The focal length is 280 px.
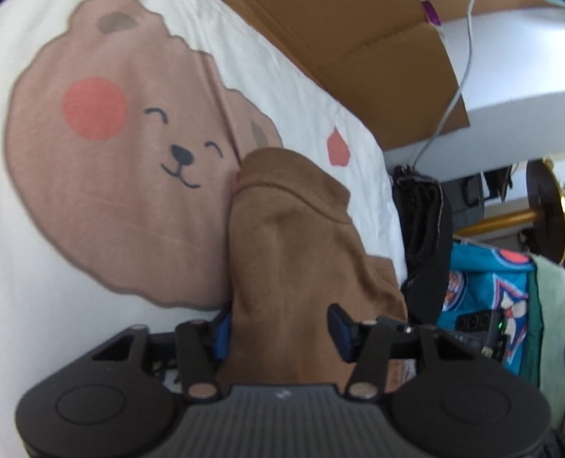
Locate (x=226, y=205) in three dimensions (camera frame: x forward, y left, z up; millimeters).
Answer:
(163, 34, 14)

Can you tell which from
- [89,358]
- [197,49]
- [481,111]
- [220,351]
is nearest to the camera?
[89,358]

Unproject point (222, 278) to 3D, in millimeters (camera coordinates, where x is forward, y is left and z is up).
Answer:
(149, 34, -28)

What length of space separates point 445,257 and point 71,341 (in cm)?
51.7

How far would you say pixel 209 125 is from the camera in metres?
0.16

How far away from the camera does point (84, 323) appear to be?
0.08m

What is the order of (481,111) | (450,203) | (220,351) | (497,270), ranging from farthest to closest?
(450,203) → (497,270) → (481,111) → (220,351)

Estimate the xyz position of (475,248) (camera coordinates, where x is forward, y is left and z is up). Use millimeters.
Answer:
(563, -491, -44)

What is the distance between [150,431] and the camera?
41 mm

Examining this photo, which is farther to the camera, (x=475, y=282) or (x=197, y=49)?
(x=475, y=282)

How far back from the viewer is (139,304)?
10.7 cm

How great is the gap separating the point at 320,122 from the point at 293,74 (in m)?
0.07

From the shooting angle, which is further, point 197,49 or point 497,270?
point 497,270

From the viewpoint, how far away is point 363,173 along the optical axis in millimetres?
396

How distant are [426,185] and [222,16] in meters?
0.42

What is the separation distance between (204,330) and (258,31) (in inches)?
14.25

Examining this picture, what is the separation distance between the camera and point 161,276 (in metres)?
0.12

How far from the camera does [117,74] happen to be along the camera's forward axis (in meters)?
0.11

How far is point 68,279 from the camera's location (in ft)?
0.27

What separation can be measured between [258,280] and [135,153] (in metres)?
0.09

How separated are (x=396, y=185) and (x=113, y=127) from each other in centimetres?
52.8

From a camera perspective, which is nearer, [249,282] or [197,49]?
[249,282]

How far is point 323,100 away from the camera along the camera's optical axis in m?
0.35
